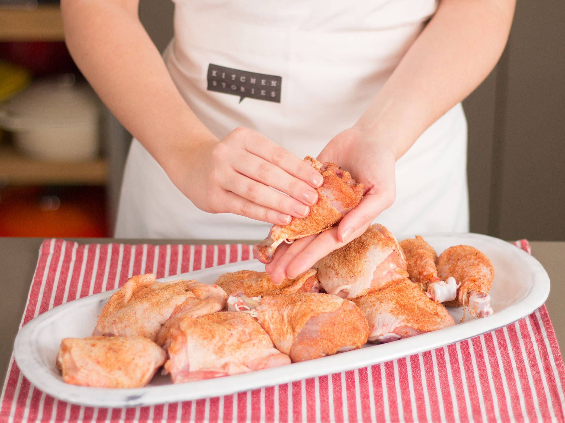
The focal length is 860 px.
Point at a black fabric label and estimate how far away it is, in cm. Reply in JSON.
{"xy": [244, 83], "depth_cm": 112.7}
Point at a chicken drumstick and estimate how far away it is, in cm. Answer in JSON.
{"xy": [308, 323], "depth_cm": 78.5}
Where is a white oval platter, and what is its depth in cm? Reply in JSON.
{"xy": [81, 320], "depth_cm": 83.7}
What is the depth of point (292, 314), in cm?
79.7
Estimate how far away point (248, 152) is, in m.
0.849
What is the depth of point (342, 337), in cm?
78.0
